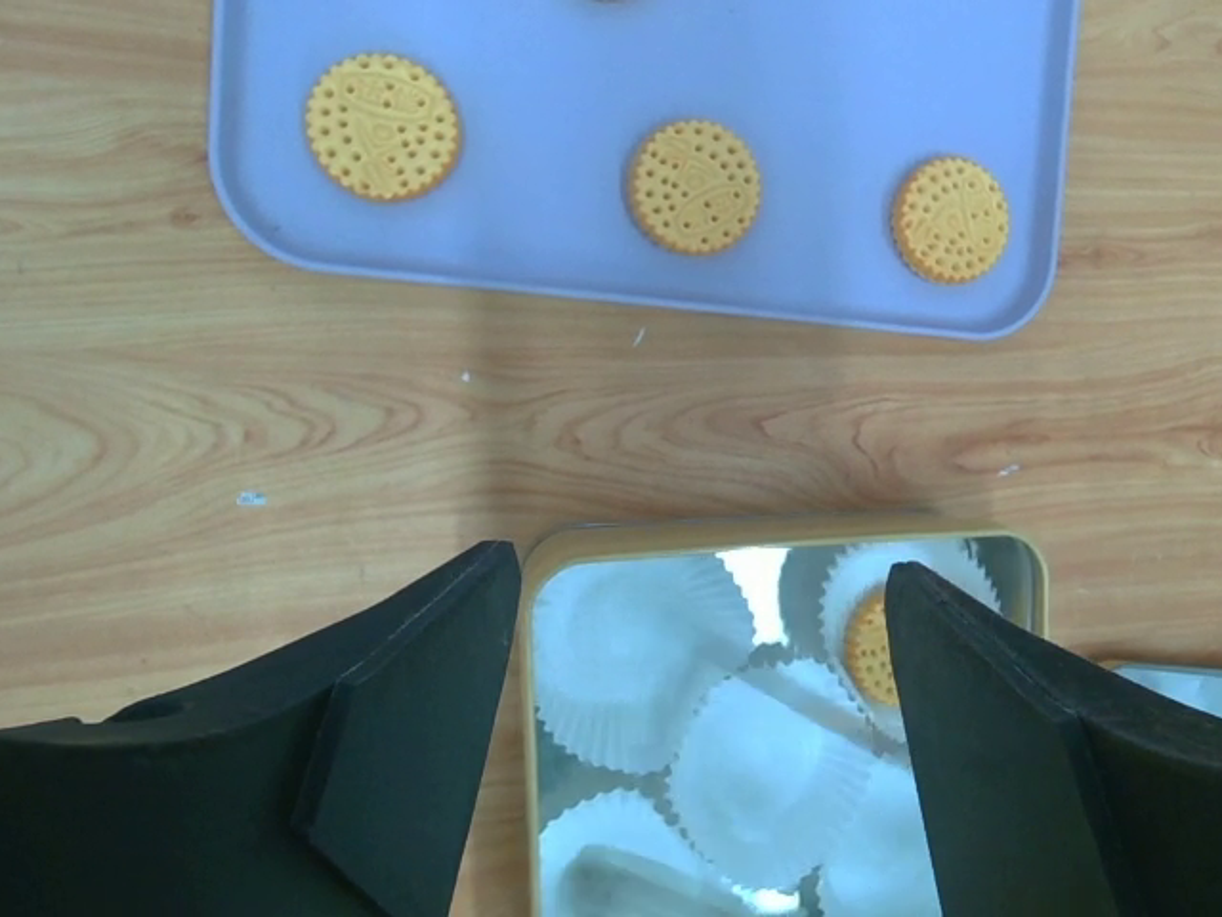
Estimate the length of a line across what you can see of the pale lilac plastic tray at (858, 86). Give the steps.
Real size ≈ 31.2 cm
Edge pixels: (212, 169), (1062, 169)
Size in the image = 1062 − 212 = 850 px
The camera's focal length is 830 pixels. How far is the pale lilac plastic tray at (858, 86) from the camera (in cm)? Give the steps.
Distance = focal length × real size / size in the image = 830 × 31.2 / 850 = 30.5 cm
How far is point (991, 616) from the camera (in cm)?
11.2
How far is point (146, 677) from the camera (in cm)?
27.5
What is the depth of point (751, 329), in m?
0.317
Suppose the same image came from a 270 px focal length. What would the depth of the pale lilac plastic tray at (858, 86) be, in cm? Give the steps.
Distance = focal length × real size / size in the image = 270 × 31.2 / 850 = 9.9 cm
